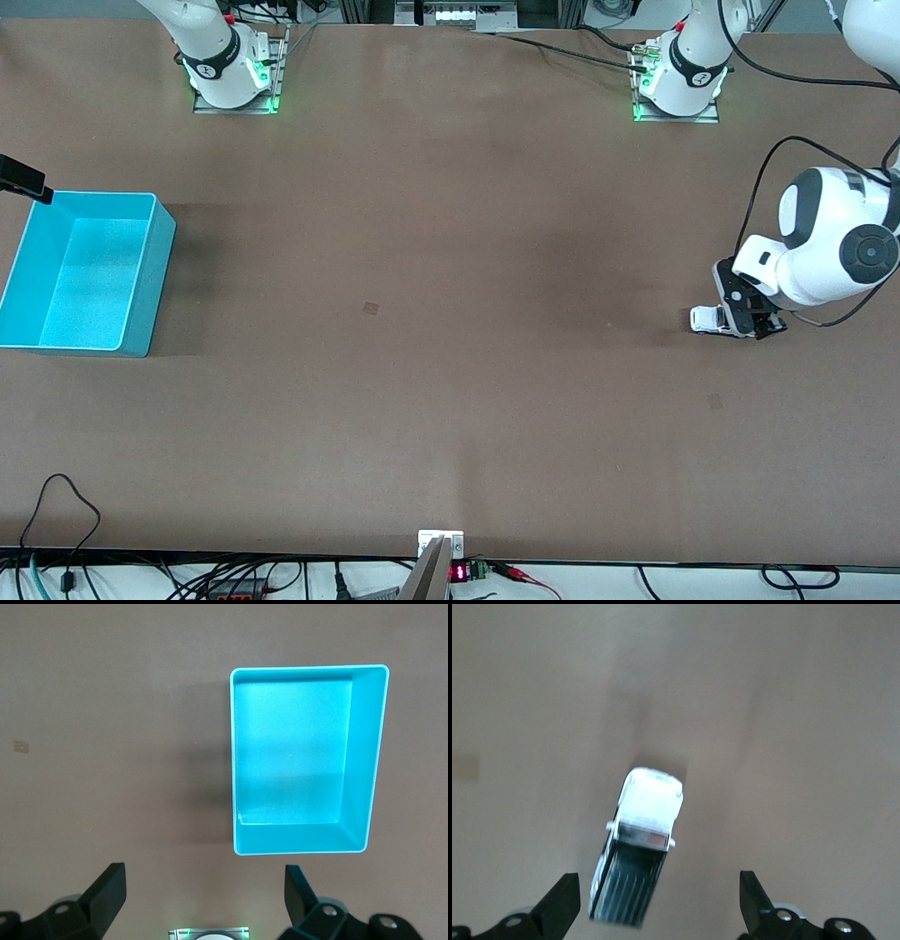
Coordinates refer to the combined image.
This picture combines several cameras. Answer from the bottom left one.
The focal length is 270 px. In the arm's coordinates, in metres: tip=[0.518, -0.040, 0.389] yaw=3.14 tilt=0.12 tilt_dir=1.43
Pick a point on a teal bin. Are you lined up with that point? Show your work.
Teal bin: at (360, 759)
Where the gripper would land: (221, 756)
Offset right in the image ≈ 0.252 m
Offset up in the image ≈ 0.002 m
Image right, in the arm's axes = (cos(yaw), sin(yaw)) = (cos(3.14), sin(3.14)) = (-1.000, 0.002)
Image up, in the arm's axes = (-sin(yaw), cos(yaw)) = (-0.002, -1.000)
Move = offset right × image right + offset up × image up = 0.252 × (-1.000, 0.002) + 0.002 × (-0.002, -1.000) = (-0.252, -0.001) m
Goal = tip + move = (0.518, -0.040) + (-0.252, -0.001) = (0.266, -0.041) m
Distance to move = √((-0.252)² + (-0.001)²) = 0.252 m
Lined up (within 0.02 m)? 0.252 ≥ 0.02, so no
